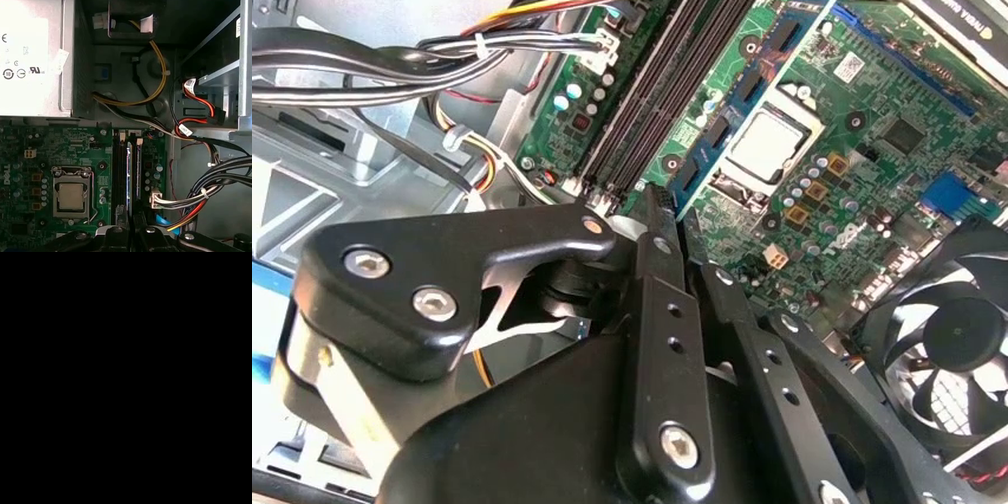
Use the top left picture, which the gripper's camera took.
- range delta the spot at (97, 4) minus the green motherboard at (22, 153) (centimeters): -10.5
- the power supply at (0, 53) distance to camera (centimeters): 13.6
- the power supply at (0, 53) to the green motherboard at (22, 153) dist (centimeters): 16.9
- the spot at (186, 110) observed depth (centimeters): 28.9
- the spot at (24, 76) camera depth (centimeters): 13.7
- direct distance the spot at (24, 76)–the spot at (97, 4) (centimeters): 8.2
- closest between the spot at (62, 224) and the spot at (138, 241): spot at (138, 241)
